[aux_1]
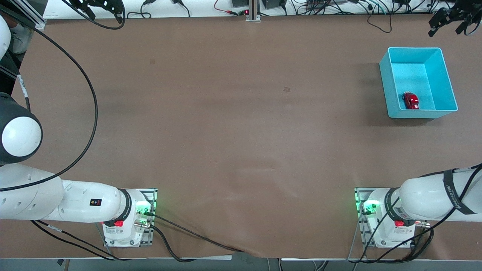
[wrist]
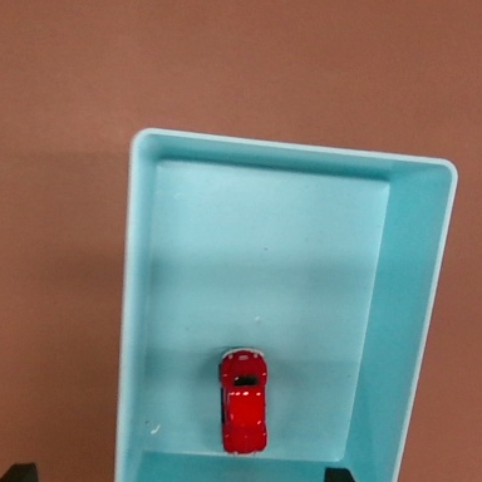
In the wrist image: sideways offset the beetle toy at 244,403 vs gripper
Right: 3.8 centimetres
